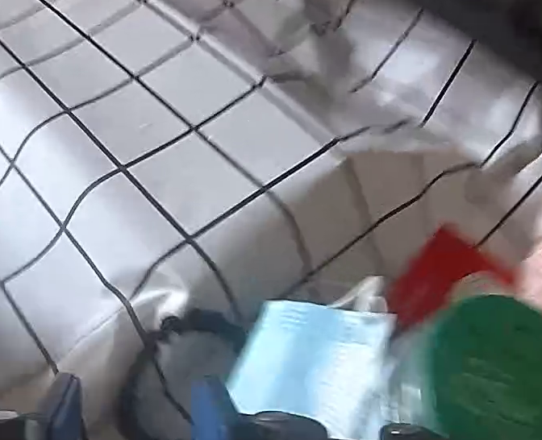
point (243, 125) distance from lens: 27.7 centimeters.
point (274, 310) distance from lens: 22.6 centimeters.
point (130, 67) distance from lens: 29.7 centimeters.
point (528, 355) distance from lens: 17.2 centimeters.
